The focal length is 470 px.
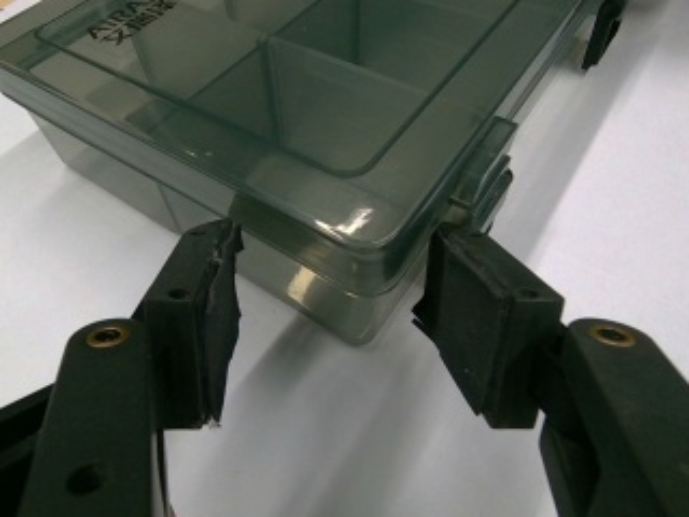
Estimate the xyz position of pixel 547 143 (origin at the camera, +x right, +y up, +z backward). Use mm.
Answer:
(69, 40, -167)

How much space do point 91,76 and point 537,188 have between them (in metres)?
0.133

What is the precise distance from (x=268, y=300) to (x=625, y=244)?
0.104m

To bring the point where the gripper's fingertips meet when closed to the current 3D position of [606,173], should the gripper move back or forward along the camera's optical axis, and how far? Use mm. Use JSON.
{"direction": "forward", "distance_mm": 47}

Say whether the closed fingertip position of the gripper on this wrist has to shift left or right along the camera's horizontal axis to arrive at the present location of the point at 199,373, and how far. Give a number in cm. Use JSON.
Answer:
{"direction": "left", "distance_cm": 2.1}

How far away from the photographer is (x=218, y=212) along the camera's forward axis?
0.097 metres

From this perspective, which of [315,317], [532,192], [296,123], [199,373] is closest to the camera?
[199,373]

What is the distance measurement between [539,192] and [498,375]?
94mm

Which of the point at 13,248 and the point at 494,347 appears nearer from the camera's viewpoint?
the point at 494,347

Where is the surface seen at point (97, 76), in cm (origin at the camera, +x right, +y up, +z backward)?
(-6.1, 4.5, -10.9)

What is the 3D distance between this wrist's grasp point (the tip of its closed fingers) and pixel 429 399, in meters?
0.038

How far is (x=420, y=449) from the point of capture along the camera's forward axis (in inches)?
4.28

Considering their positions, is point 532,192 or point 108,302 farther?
point 532,192

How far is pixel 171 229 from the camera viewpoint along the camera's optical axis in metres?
0.141

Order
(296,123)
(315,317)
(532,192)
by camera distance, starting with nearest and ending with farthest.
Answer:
(296,123) → (315,317) → (532,192)

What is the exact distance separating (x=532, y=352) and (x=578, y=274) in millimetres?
72

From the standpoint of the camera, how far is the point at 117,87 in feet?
0.346

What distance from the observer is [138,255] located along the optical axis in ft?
0.458

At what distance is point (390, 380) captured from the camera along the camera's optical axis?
0.386 ft

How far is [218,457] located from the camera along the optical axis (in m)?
0.106

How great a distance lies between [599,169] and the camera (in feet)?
0.525

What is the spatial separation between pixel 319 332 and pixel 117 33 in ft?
0.330

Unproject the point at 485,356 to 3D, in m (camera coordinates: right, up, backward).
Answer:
(0.023, -0.016, -0.078)

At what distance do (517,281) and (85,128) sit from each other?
0.334 feet

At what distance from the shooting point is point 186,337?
2.66 inches

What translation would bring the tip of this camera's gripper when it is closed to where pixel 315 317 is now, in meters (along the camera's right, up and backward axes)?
(-0.007, -0.014, -0.011)
